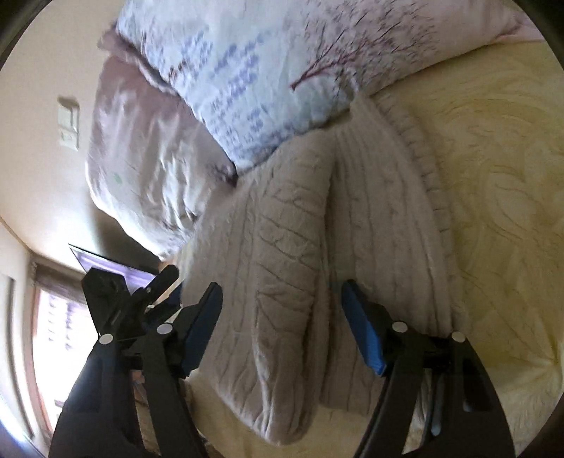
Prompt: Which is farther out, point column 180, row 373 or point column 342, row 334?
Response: point column 342, row 334

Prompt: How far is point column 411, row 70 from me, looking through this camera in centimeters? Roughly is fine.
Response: 12

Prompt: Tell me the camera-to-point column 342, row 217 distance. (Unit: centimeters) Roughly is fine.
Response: 14

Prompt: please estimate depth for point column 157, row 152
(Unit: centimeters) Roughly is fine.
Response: 31

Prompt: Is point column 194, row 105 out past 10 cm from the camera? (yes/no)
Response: yes

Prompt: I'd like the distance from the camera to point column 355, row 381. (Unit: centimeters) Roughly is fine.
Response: 9

